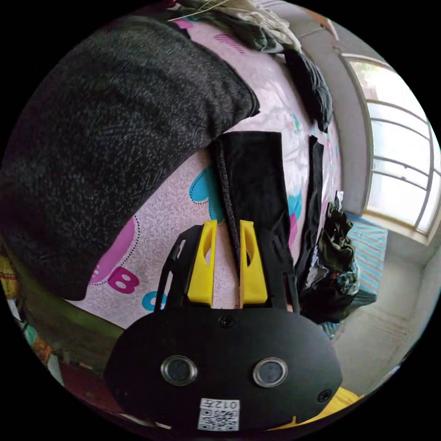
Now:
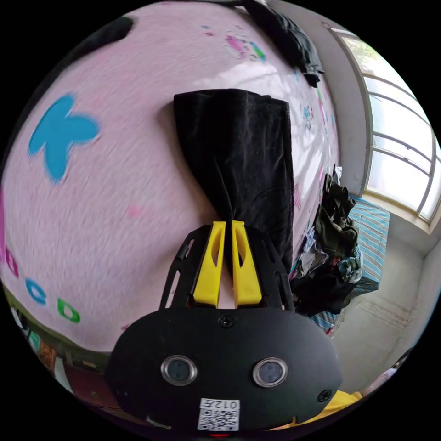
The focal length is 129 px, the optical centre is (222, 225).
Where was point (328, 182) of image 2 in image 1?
[330, 208]
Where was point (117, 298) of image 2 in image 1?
[220, 288]
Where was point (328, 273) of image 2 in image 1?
[328, 285]
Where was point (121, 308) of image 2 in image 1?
[218, 296]
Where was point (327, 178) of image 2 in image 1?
[329, 206]
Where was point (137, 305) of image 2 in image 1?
[226, 293]
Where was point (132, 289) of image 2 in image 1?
[229, 282]
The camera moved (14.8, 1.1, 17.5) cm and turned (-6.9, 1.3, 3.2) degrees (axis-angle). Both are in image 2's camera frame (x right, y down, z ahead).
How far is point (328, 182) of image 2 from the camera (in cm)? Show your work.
In image 1: (330, 208)
Lens distortion: too large to triangulate
Estimated depth: about 70.2 cm
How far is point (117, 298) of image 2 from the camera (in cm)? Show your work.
In image 1: (220, 288)
Lens distortion: too large to triangulate
Estimated depth: about 13.2 cm
